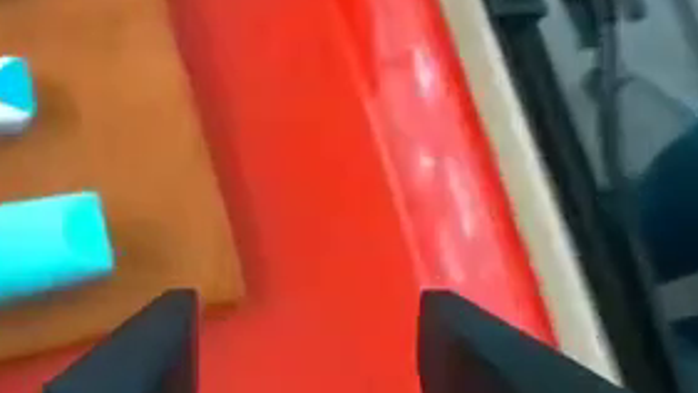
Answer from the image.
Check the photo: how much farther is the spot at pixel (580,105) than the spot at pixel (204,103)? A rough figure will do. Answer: ~7 centimetres
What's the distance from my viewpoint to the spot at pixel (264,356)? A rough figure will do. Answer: ~19 centimetres
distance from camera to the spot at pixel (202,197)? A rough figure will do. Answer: ~19 centimetres
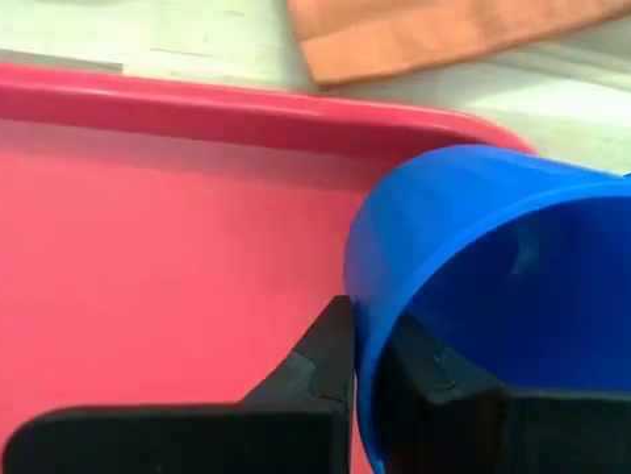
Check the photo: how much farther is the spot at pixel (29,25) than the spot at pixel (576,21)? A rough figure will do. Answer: ~3 centimetres
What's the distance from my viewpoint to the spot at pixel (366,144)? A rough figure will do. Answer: ~18 centimetres
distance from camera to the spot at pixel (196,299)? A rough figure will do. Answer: ~21 centimetres
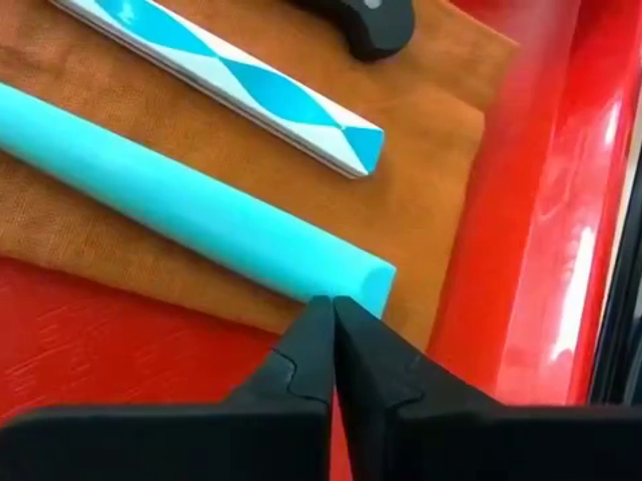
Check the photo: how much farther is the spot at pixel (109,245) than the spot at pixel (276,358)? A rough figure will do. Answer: ~3 centimetres
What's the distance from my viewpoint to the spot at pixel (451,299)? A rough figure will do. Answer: ~16 centimetres
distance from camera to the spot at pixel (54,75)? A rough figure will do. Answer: ~10 centimetres
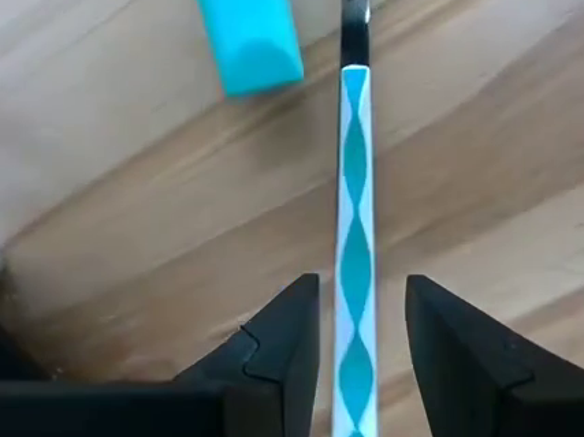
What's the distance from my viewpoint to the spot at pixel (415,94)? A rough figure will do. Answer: ~11 centimetres
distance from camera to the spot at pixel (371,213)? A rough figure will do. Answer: ~10 centimetres
